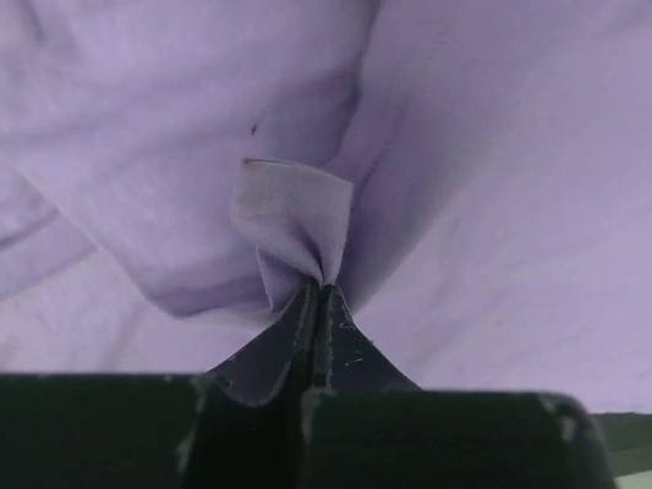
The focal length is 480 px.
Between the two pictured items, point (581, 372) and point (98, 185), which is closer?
point (98, 185)

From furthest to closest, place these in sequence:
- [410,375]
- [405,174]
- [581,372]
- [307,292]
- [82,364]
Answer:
1. [581,372]
2. [410,375]
3. [82,364]
4. [405,174]
5. [307,292]

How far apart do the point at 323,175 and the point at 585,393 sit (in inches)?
11.06

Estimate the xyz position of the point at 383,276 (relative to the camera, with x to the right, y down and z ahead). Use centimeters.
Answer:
(2.6, 1.5, 21.9)

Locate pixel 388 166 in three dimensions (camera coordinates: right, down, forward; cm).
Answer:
(2.5, -3.0, 18.7)

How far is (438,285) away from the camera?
233 mm

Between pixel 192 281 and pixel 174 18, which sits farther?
pixel 192 281

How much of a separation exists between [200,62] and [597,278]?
22.5 centimetres

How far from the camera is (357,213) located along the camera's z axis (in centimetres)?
19.4

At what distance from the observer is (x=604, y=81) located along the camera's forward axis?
0.18 m

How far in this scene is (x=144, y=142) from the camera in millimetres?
166

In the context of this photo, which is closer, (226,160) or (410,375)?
(226,160)

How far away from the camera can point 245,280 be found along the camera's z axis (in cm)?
20.5

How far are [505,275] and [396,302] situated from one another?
2.25 inches

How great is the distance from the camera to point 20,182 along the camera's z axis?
16.6cm

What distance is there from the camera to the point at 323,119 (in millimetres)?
171

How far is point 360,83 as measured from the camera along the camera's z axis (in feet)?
0.55

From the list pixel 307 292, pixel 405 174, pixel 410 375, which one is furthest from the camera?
pixel 410 375

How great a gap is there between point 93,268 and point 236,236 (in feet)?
0.19

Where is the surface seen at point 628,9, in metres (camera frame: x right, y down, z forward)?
(0.109, -0.085, 0.166)

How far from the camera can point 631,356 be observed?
307mm

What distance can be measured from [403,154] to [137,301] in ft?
0.41

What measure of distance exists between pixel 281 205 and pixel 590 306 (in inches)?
8.16
